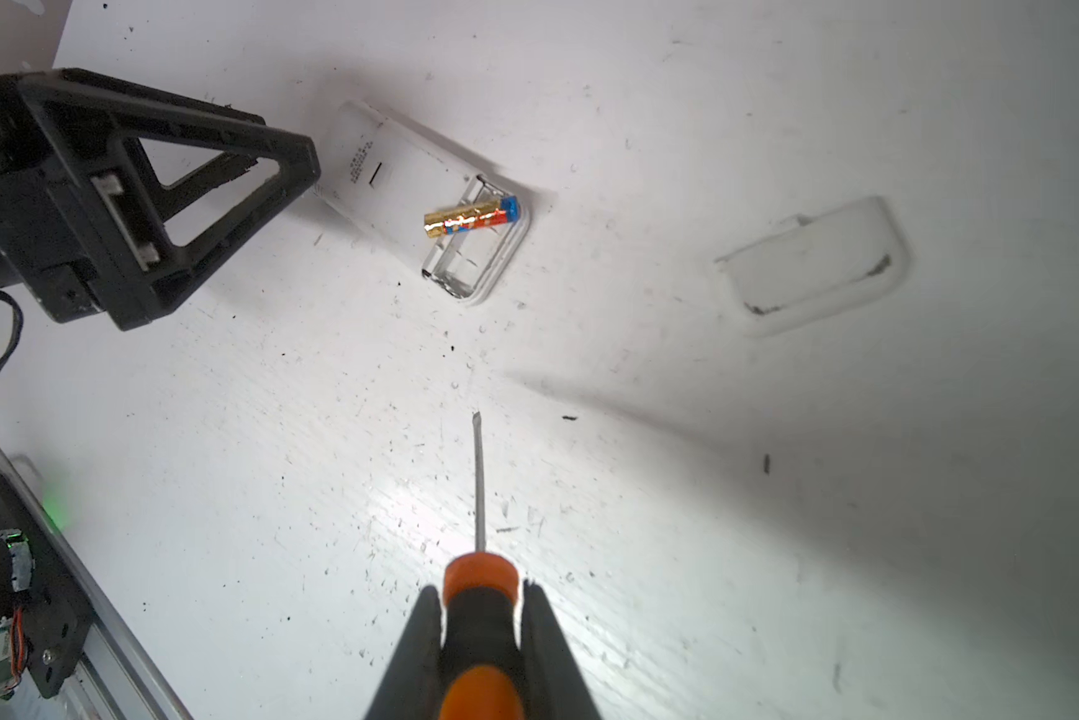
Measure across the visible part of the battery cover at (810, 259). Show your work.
Real span ≈ 3.5 cm
Edge pixels: (796, 217), (830, 316)
Span in pixels = √((830 - 796)² + (316 - 217)²) = 105 px
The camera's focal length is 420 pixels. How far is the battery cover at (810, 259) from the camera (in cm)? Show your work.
Depth = focal length · real span / span in pixels = 420 · 3.5 / 105 = 14.0 cm
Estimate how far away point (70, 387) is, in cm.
35.3
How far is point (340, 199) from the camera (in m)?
0.224
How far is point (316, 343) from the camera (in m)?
0.243
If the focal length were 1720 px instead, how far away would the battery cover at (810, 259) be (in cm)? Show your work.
Depth = focal length · real span / span in pixels = 1720 · 3.5 / 105 = 57.3 cm
